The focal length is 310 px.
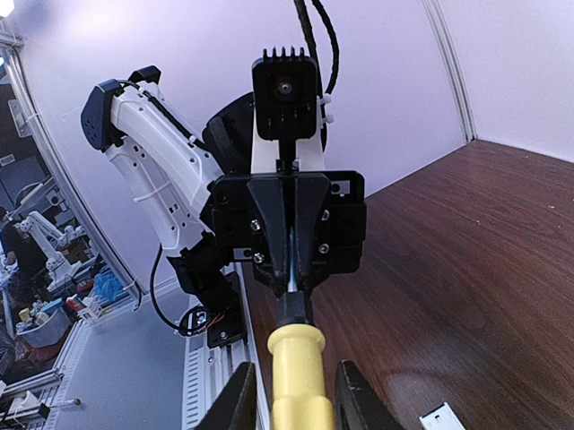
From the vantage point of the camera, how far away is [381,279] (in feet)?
1.449

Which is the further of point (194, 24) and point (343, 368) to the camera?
point (194, 24)

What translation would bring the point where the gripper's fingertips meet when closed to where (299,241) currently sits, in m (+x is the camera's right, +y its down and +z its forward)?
(0.002, -0.042, 0.042)

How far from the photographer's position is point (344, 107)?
0.684 meters

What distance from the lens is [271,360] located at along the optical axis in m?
0.388

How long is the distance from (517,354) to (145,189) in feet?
1.661

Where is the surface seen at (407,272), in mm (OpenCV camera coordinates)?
(174, 89, 427)

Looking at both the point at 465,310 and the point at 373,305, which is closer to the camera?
the point at 465,310

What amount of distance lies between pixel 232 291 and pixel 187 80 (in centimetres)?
44.1

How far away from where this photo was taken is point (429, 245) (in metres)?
0.456

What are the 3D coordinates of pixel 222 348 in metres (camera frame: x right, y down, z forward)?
(-0.109, 0.216, 0.443)

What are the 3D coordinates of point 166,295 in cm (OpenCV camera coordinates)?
(-29.9, 19.6, 67.0)

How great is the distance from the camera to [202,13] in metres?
0.537

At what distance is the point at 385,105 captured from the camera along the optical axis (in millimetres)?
707

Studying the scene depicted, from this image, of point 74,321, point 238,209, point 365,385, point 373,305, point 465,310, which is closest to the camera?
point 365,385

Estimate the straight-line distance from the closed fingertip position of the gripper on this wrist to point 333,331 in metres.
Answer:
0.324

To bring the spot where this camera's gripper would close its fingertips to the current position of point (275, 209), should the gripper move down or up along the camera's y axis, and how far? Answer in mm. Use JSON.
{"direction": "up", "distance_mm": 57}

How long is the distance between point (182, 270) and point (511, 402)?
0.461m

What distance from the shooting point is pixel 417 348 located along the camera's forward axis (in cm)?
31.0

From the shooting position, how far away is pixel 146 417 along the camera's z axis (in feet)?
1.156

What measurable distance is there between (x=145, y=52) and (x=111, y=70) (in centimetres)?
8.4

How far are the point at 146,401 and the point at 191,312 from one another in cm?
21.2

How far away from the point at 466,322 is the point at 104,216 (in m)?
0.732

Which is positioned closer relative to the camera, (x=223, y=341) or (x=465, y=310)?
(x=465, y=310)

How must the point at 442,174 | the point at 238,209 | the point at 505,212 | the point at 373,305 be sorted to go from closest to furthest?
the point at 238,209 < the point at 373,305 < the point at 505,212 < the point at 442,174

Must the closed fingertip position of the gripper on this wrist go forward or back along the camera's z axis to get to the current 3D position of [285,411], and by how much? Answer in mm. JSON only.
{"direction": "back", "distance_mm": 27}

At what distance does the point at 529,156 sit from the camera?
0.533 meters
